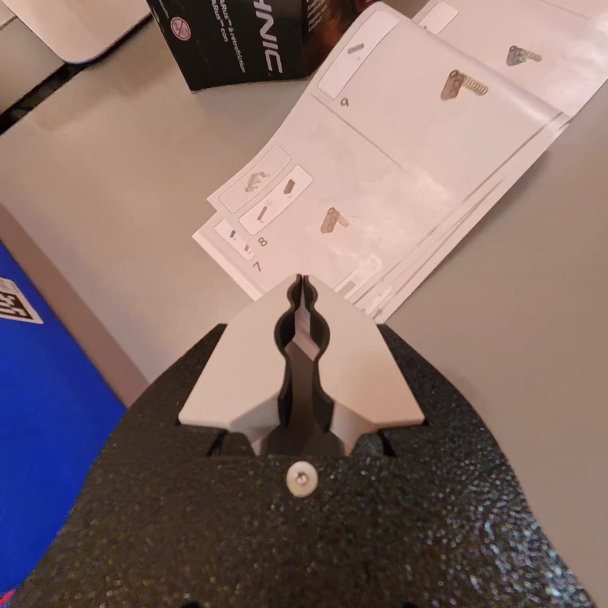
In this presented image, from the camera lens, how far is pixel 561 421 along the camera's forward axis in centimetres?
12.4

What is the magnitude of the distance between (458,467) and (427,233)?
119mm

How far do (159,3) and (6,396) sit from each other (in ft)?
0.725

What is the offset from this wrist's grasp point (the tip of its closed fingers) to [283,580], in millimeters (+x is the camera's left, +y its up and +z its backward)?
(3, -56, 114)

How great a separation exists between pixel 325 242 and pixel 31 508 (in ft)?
0.538

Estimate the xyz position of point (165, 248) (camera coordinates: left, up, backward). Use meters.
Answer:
(0.093, 0.037, -0.172)

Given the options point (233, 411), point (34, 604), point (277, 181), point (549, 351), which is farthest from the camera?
point (277, 181)

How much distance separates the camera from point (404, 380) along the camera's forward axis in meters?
0.075

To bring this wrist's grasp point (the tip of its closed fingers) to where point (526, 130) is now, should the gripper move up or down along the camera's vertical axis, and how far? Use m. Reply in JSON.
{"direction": "up", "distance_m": 0.069}

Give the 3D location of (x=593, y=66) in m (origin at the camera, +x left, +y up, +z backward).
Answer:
(-0.181, 0.148, -0.159)

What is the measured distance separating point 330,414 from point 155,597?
4.7cm

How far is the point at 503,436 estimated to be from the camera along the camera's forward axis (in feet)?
0.413

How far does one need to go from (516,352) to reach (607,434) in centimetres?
5.0

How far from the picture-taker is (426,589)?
0.125 feet

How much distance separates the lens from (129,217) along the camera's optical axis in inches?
7.09

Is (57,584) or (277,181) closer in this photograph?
(57,584)

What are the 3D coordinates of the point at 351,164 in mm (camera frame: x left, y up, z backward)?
(-29, 85, -156)

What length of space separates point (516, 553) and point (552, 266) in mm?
154

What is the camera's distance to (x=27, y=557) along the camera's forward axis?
74 mm

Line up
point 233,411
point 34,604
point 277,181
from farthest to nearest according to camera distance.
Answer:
point 277,181 → point 233,411 → point 34,604

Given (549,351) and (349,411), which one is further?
(549,351)

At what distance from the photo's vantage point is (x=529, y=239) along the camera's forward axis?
144 millimetres

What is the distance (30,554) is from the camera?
2.95 inches

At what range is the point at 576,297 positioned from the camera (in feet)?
0.442

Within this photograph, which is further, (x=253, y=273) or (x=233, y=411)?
(x=253, y=273)

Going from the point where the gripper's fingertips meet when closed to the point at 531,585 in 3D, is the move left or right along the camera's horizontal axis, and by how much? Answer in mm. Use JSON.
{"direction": "right", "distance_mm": 34}

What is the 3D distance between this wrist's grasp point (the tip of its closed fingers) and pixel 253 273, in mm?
33
